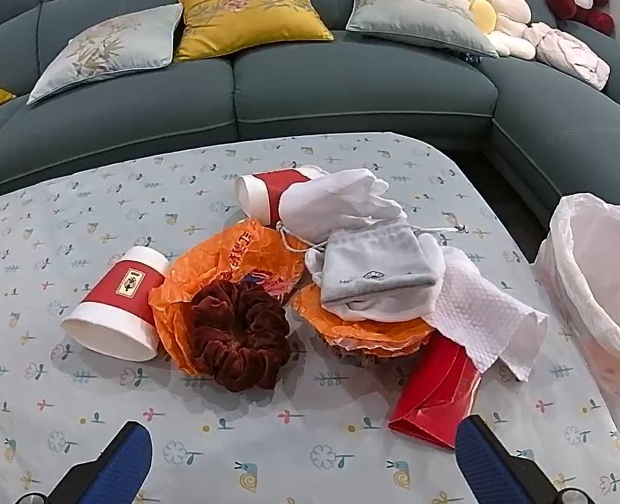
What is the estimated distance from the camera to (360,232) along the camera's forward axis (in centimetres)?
31.2

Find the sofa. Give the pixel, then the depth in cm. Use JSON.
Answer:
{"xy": [362, 84], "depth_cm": 86.9}

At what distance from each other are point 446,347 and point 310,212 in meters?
0.159

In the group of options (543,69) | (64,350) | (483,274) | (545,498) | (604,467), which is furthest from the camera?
(543,69)

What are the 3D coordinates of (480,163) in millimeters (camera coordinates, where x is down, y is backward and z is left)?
(-332, -1275, -607)

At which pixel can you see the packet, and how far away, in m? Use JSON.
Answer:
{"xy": [434, 398], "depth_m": 0.229}

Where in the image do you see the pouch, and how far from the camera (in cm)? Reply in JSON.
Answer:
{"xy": [375, 269], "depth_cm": 27.3}

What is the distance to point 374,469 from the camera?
0.215 meters

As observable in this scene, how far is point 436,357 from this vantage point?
0.237 m

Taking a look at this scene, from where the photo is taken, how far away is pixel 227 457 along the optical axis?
0.218 meters

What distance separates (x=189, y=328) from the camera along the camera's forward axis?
0.264 metres

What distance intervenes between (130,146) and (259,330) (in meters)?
0.740

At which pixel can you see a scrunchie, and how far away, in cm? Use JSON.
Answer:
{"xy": [240, 335], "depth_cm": 26.2}

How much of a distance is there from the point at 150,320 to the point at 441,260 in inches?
8.54

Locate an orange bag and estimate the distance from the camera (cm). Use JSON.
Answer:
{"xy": [231, 253], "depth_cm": 31.3}

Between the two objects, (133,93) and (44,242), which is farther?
(133,93)

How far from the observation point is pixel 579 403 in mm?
240

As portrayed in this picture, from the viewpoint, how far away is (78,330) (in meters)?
0.259

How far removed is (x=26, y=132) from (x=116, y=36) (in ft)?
1.162

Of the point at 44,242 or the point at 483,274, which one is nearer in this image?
the point at 483,274

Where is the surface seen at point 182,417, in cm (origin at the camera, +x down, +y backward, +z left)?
(11.1, -23.8, 8.8)

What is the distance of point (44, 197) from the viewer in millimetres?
434

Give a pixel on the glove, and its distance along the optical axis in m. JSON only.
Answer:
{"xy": [337, 203], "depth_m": 0.318}
